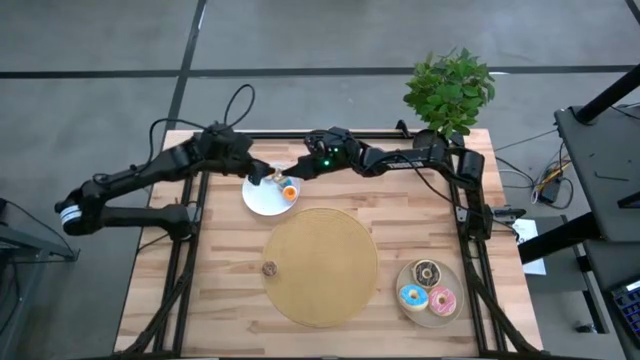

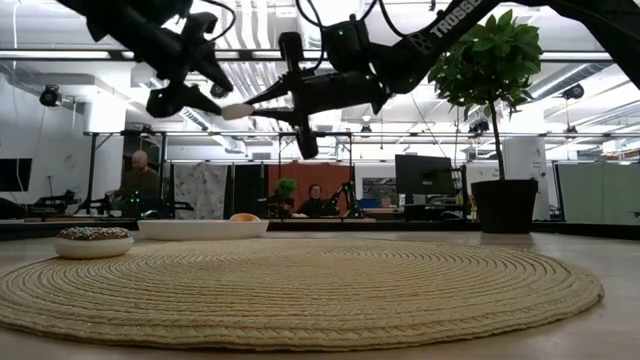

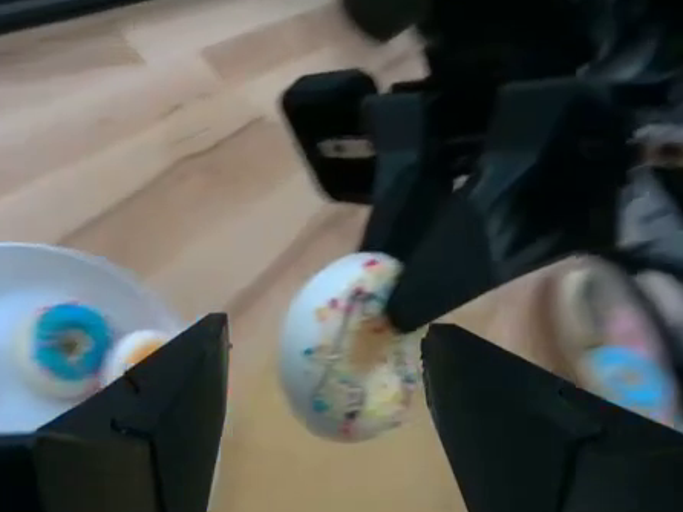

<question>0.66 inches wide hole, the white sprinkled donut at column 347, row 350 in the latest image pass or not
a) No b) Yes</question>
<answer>a) No</answer>
